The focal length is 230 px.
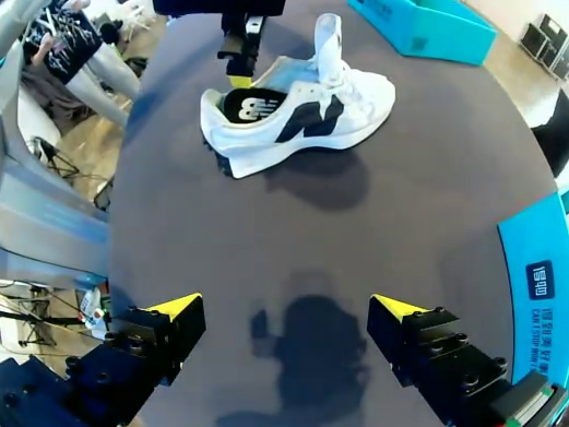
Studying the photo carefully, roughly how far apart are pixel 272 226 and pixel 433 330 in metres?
0.240

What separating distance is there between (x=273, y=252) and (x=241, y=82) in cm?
20.3

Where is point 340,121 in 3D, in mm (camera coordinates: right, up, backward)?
(73, 121, -279)

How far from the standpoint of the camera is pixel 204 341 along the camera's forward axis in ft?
0.835

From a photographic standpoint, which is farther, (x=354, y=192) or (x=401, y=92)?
(x=401, y=92)

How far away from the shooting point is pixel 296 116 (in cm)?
25.1

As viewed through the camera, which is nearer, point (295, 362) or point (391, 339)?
point (391, 339)

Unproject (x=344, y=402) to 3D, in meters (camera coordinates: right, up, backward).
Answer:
(0.075, -0.238, -0.210)

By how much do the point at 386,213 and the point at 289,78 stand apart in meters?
0.218

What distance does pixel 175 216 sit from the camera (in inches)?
12.37

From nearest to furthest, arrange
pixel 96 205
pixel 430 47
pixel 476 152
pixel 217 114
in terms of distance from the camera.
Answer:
pixel 217 114
pixel 476 152
pixel 430 47
pixel 96 205

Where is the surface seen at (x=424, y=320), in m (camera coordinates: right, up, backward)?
(0.055, -0.043, -0.072)

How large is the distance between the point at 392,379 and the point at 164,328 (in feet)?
0.937

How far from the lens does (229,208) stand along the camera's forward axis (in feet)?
1.009

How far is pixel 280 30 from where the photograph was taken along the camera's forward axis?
45.1cm

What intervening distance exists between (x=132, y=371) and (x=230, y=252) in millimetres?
245

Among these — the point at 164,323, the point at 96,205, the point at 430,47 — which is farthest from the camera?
the point at 96,205

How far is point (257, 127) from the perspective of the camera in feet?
0.809

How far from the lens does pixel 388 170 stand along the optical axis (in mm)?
299

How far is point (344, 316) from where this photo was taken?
0.814ft

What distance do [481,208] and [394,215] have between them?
0.164 metres

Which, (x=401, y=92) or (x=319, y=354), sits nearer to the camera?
(x=319, y=354)

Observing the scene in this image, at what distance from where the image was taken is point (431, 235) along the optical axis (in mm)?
263
